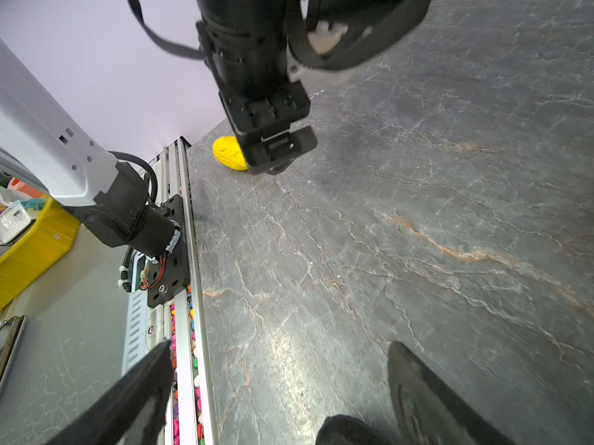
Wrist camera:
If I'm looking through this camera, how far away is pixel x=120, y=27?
45.6 cm
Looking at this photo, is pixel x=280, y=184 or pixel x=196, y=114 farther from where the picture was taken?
pixel x=196, y=114
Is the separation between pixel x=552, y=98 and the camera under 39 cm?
yes
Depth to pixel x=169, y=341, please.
31.0 cm
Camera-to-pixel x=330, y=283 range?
25.6 cm
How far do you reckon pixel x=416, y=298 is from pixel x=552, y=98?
22.6 cm
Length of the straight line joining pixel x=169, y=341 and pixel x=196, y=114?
49.0 cm
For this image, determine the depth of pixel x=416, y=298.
21.9 cm
